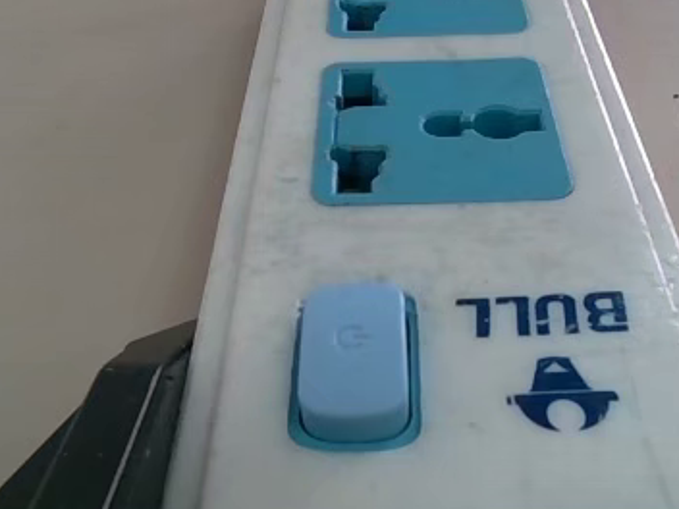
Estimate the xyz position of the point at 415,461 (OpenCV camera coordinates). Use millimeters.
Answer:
(7, 19, 69)

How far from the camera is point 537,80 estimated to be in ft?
0.366

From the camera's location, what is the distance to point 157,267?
134 mm

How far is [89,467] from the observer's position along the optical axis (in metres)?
0.066

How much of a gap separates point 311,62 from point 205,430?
0.067m

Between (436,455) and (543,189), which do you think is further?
(543,189)

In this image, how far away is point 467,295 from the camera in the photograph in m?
0.082

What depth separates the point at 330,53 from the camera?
12.2cm

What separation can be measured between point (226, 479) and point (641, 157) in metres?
0.066

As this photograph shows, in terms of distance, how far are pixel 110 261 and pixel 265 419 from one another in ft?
0.238

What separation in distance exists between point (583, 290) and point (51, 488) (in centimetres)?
5.6

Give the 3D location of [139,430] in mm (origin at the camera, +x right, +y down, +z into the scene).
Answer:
(-18, 16, 70)

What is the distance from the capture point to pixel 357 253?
0.288 feet

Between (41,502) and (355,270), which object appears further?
(355,270)

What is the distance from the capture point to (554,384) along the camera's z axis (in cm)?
7.3

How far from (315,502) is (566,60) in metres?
0.080

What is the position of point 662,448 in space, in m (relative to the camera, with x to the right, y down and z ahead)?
(0.030, 0.018, 0.068)

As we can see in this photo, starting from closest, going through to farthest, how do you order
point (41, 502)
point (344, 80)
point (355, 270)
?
point (41, 502) → point (355, 270) → point (344, 80)

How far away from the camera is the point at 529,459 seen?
0.225 feet

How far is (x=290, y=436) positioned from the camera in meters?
0.071

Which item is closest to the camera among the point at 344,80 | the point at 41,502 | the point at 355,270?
the point at 41,502

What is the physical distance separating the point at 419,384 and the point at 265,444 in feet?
0.053
